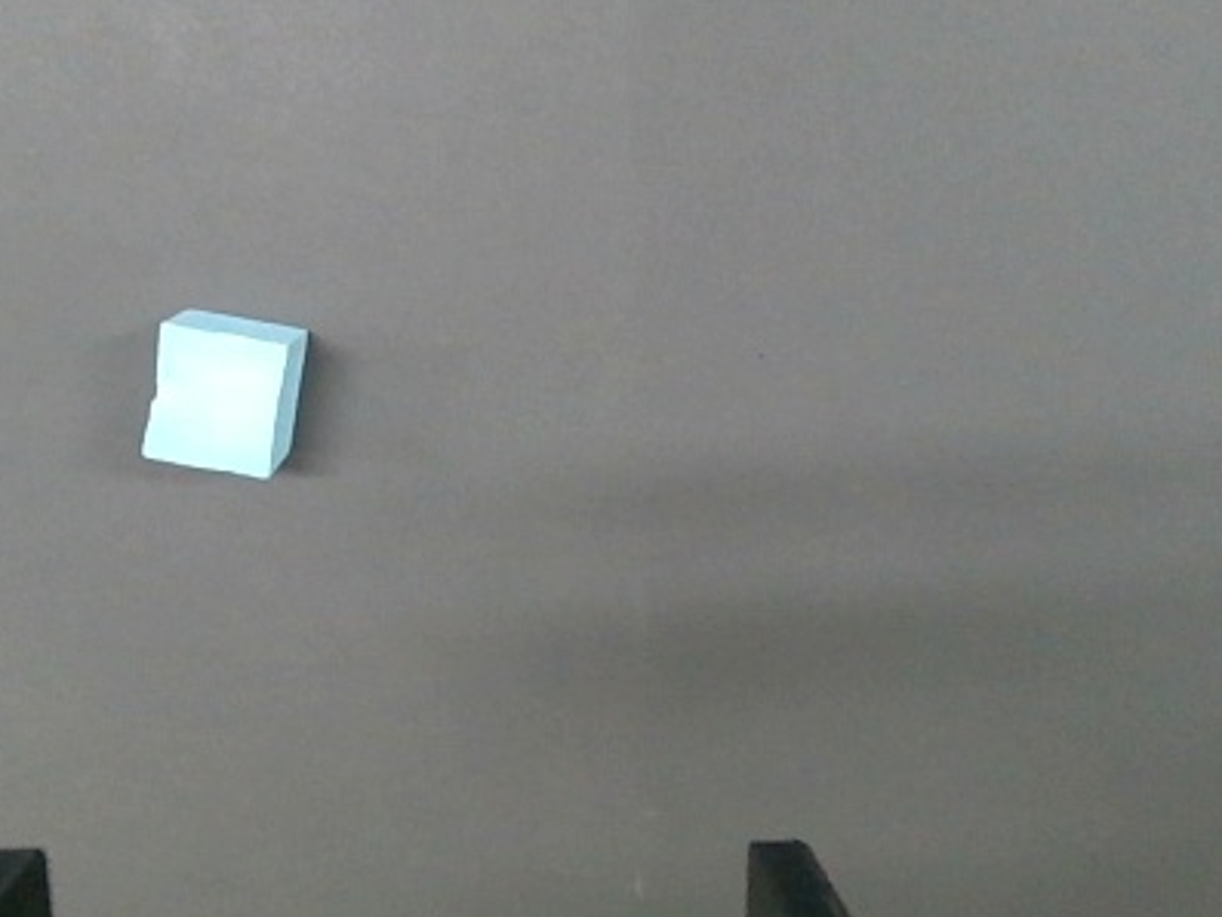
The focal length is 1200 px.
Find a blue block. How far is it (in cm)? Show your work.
Location: (229, 373)
Opposite edges: (158, 382), (298, 405)
Size in the image = sqrt((298 - 158)^2 + (405 - 382)^2) = 142 px
Physical size: about 6.3 cm
Depth = focal length * physical size / size in the image = 1200 * 6.3 / 142 = 53.2 cm
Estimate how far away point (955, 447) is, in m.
0.598
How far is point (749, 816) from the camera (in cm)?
64.9
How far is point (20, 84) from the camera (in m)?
0.557
